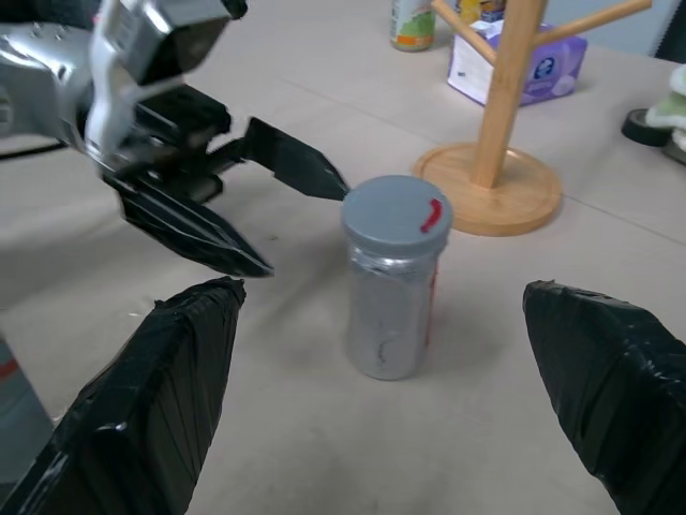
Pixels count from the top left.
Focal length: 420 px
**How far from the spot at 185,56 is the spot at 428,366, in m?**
0.205 m

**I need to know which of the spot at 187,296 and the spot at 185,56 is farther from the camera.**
The spot at 185,56

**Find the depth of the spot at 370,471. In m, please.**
0.206 m

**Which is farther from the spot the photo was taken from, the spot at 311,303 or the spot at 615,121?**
The spot at 615,121

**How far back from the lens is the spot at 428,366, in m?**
0.246 m

